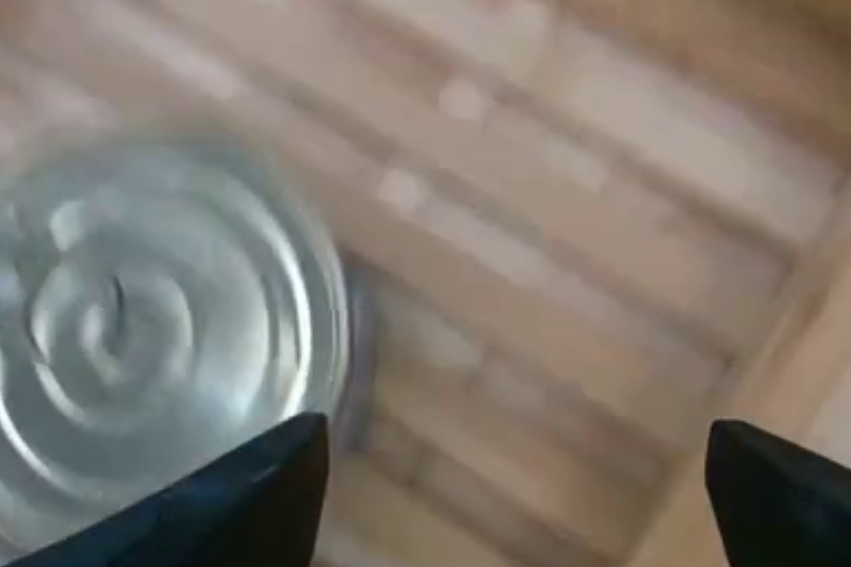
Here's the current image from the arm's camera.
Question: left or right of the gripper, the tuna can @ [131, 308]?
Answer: left

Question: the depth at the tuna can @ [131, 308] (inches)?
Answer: 5.7 in

